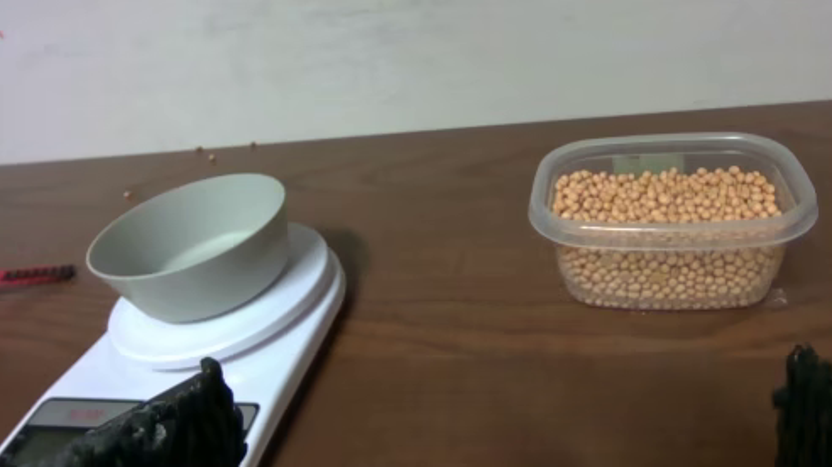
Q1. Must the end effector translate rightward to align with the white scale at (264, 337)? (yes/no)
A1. No.

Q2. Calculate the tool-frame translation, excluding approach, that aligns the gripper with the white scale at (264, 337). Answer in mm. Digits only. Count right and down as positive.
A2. [-139, 124]

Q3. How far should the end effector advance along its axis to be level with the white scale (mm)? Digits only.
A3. 193

